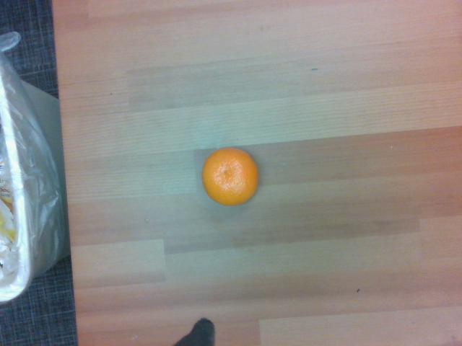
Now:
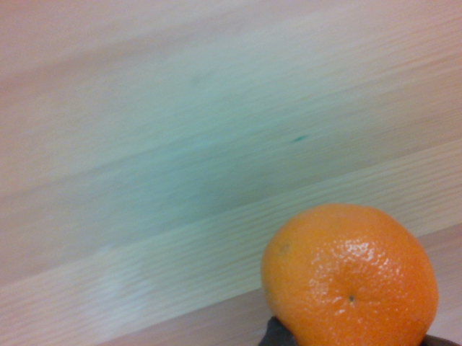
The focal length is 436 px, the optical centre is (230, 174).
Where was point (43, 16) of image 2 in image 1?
out of view
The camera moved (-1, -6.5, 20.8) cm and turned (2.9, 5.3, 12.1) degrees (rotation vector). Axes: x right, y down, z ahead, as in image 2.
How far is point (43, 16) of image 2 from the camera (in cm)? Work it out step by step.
Same point in image 1: out of view, so can't triangulate
Estimated depth ≈ 20.0 cm
